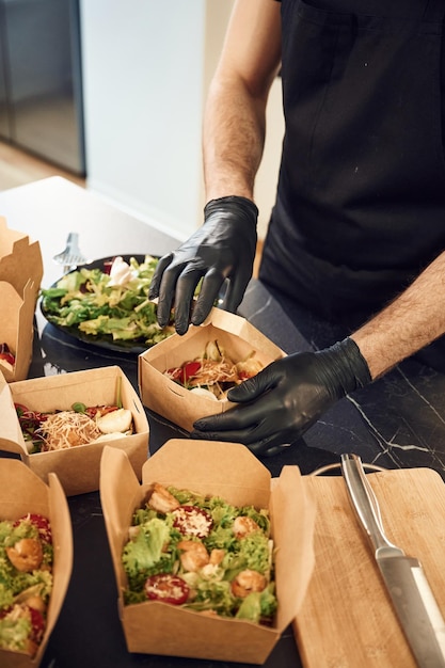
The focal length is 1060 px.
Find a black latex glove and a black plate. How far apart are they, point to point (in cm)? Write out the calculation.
Black latex glove: pixel (287, 398), depth ≈ 110.1 cm
Black plate: pixel (104, 339), depth ≈ 125.8 cm
Gap in the image plane ≈ 21.7 cm
Depth gap = 125.8 - 110.1 = 15.7 cm
Distance = sqrt(gap in the image plane^2 + depth gap^2) = sqrt(21.7^2 + 15.7^2) = 26.8 cm
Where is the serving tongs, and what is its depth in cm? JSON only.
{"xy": [70, 254], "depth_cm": 141.7}
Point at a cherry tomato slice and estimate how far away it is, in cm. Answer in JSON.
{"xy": [167, 589], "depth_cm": 92.4}
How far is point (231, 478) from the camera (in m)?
1.016
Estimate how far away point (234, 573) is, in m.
0.947
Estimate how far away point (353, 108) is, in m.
1.285
